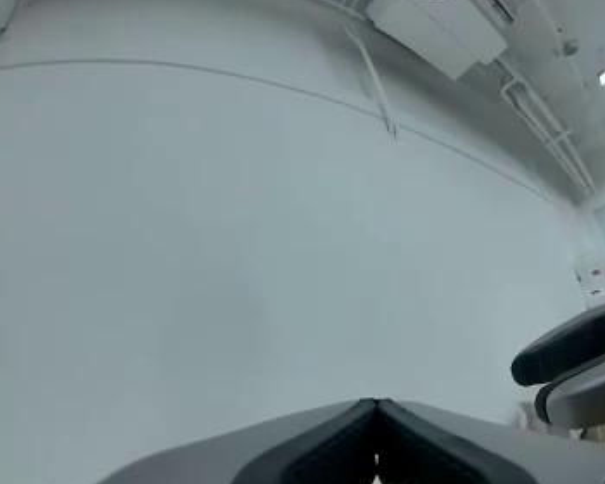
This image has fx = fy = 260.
How distant is the surface at [552, 208] from the surface at [374, 261]? Answer in a sentence.
The actual distance between the surface at [374, 261] and the surface at [552, 208] is close to 3.20 metres.
Not the pixel distance, the real one: how far is the surface at [484, 203] from the surface at [547, 70]? Answer in a sentence.
The segment joining the surface at [484, 203] and the surface at [547, 70] has a length of 2.72 metres.
How far does the surface at [374, 261] lie from the point of view of this shot? Answer in a sentence.
The distance from the camera to the surface at [374, 261] is 0.80 metres.
